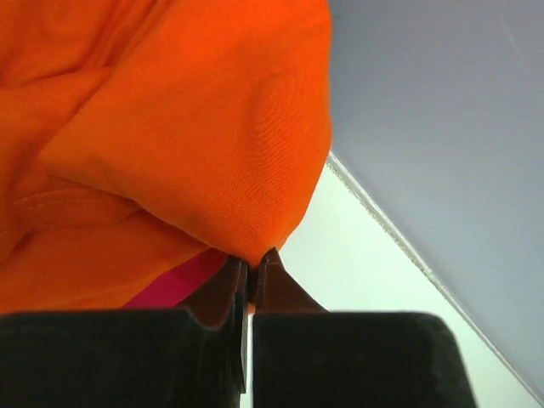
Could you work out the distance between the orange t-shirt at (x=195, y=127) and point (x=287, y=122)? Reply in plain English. Somewhere around 40 mm.
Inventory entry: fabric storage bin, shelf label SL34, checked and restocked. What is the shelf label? SL34
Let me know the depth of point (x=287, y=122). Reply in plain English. 145 mm from the camera.
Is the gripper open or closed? The gripper is closed, with its fingertips pinched together.
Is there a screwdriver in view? No, there is no screwdriver in view.
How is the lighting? Bright, with the gripper in shadow
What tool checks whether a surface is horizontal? A spirit level
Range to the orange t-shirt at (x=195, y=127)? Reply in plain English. Roughly 146 mm.
